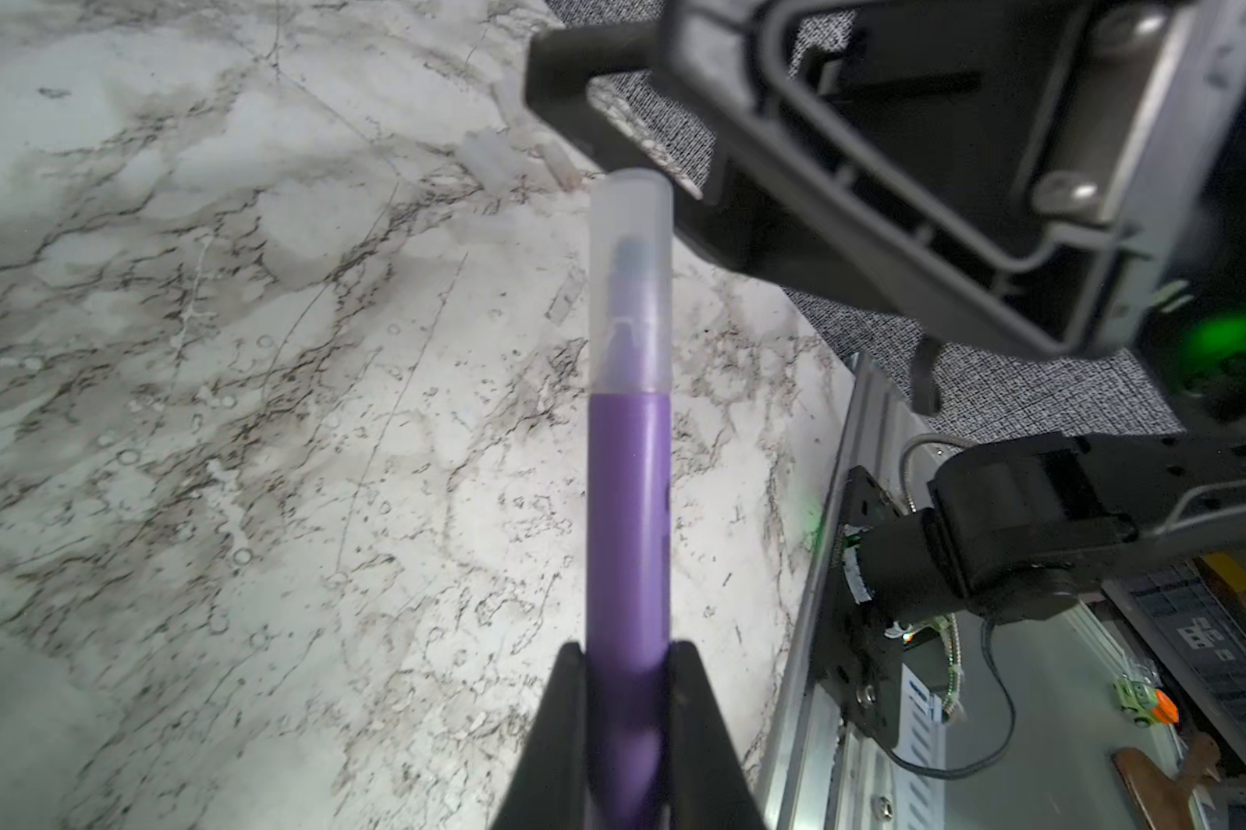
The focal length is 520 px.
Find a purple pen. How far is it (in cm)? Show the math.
Position in the image: (627, 646)
Endpoints: (587, 499), (667, 500)
Size in the image = √((667 - 587)² + (500 - 499)²) = 80 px
True size ≈ 1.3 cm
Distance = focal length · true size / size in the image = 520 · 1.3 / 80 = 8.4 cm
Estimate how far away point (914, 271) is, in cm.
7.6
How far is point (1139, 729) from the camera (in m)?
0.558
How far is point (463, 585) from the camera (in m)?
0.215
